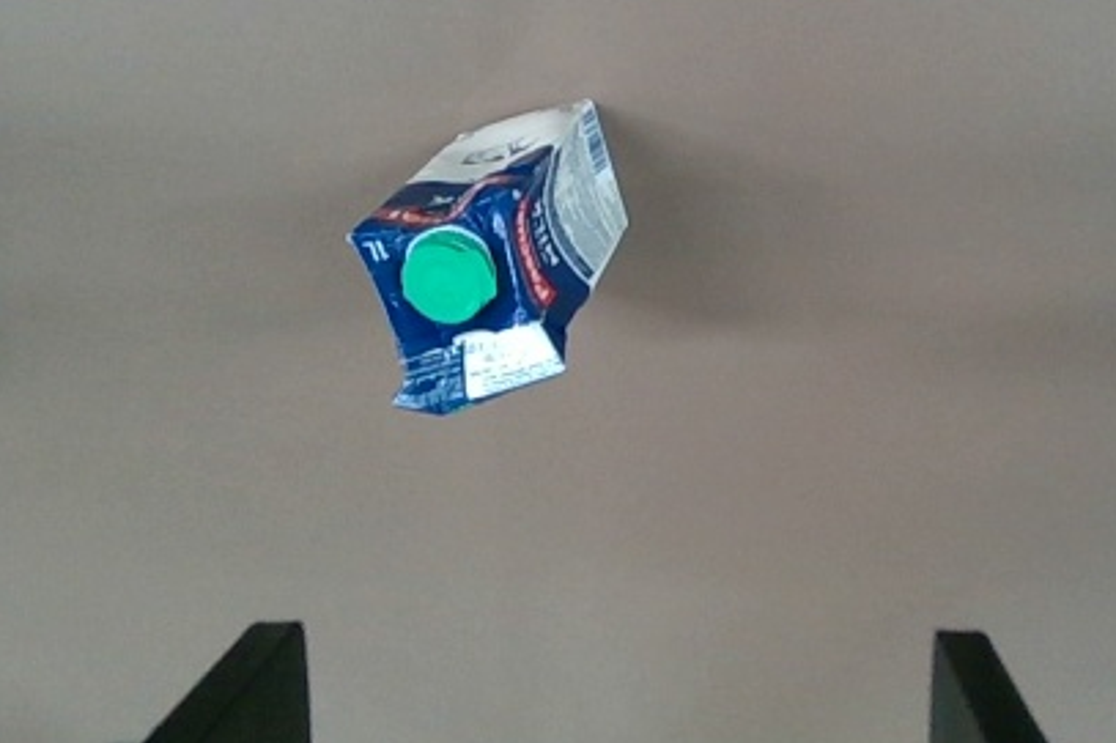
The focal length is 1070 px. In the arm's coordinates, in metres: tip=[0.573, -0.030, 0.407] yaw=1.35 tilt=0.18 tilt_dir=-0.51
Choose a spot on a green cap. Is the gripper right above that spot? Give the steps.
Green cap: pixel (448, 272)
Where the gripper would land: (712, 161)
Gap right in the picture: about -0.087 m
Gap up in the picture: about -0.004 m
Picture right, in the arm's axes = (cos(yaw), sin(yaw)) = (cos(1.35), sin(1.35)) = (0.219, 0.976)
Picture up, in the arm's axes = (-sin(yaw), cos(yaw)) = (-0.976, 0.219)
Move = gap right * picture right + gap up * picture up = -0.087 * (0.219, 0.976) + (-0.004) * (-0.976, 0.219) = (-0.015, -0.086) m
Goal = tip + move = (0.573, -0.030) + (-0.015, -0.086) = (0.558, -0.116) m
Length of the move = sqrt((-0.015)^2 + (-0.086)^2) = 0.087 m
Lined up (within 0.02 m)? 0.087 >= 0.02, so no
